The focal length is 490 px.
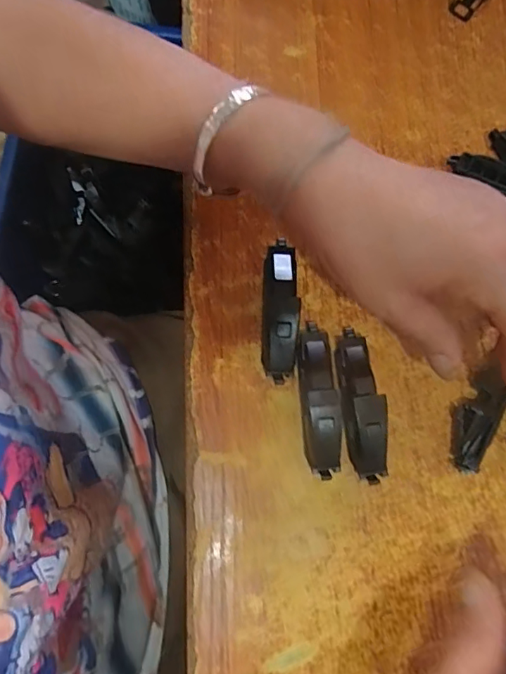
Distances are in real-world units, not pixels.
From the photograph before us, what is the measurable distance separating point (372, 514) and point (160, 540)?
0.199 metres

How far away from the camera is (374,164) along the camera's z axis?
0.207 metres

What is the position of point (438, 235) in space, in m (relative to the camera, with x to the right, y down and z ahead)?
(0.075, -0.042, 0.196)

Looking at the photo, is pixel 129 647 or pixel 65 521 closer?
pixel 65 521

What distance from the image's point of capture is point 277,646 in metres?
0.271

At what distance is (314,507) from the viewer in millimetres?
279

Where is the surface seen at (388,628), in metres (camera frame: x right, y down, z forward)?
(0.071, 0.150, 0.277)

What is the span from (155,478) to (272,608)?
6.53 inches

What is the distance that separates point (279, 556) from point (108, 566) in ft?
0.432

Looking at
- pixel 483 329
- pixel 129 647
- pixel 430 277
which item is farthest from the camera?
pixel 129 647

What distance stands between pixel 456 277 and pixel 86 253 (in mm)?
561

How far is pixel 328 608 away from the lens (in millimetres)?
275

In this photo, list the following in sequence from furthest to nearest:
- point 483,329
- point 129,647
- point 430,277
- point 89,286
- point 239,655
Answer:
point 89,286 → point 129,647 → point 483,329 → point 239,655 → point 430,277

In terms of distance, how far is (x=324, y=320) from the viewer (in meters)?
0.293

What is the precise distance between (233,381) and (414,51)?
253 mm

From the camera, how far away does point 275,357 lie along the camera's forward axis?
27.2cm

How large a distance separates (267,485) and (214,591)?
58 millimetres

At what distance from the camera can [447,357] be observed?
0.248 metres

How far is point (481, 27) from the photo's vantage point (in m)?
0.326

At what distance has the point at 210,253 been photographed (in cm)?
29.1

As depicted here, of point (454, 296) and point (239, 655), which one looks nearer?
point (454, 296)

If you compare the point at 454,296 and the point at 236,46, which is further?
the point at 236,46

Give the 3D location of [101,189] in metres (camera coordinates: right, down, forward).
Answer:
(-0.213, -0.210, 0.674)
